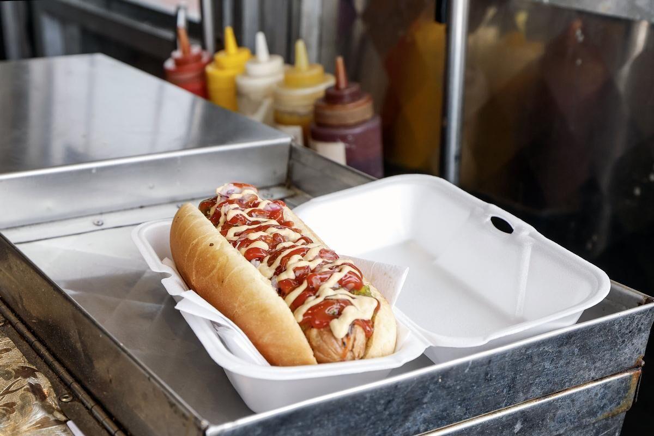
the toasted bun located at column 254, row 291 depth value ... 0.828 m
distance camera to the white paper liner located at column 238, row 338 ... 0.804 m
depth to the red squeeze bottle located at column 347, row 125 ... 1.266 m
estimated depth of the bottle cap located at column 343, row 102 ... 1.260 m
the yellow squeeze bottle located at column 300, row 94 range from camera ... 1.325 m
